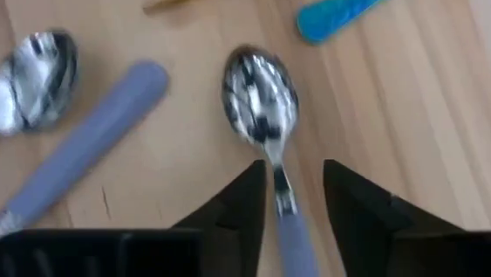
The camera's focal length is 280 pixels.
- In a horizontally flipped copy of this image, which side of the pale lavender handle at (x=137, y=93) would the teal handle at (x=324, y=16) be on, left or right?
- Left
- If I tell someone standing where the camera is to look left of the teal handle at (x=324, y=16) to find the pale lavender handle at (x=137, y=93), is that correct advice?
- Yes
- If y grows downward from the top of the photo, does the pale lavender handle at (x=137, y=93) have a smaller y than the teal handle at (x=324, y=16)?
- No
